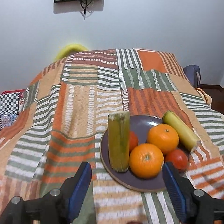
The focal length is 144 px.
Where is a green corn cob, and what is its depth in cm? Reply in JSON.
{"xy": [119, 141], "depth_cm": 22.3}
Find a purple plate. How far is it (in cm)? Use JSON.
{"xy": [146, 184], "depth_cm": 25.0}
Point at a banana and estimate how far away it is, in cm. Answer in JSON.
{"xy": [181, 130], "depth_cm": 29.8}
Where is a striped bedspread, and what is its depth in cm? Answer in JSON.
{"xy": [80, 107], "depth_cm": 38.5}
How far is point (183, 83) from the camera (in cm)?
56.2
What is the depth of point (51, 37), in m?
0.92
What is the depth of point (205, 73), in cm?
168.3
